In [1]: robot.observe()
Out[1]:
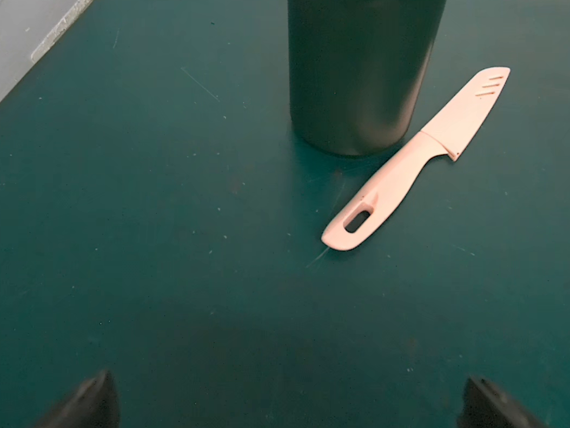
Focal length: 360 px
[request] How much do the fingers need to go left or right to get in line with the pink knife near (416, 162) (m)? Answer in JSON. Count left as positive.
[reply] {"left_m": -0.074}
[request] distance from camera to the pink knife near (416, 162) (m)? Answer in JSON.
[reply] {"result_m": 0.214}
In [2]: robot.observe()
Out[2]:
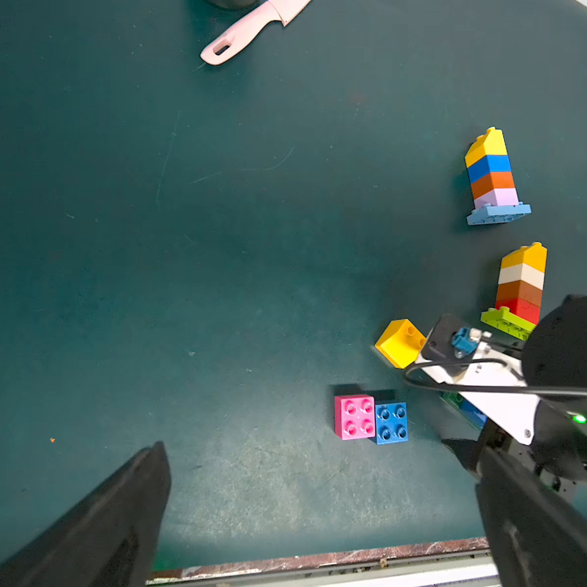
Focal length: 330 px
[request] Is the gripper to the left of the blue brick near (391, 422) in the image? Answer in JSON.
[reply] {"result": true}
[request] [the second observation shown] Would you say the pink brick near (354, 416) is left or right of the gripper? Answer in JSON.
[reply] {"result": "right"}
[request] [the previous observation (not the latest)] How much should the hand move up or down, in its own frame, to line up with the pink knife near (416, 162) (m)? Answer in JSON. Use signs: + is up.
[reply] {"up_m": 0.009}
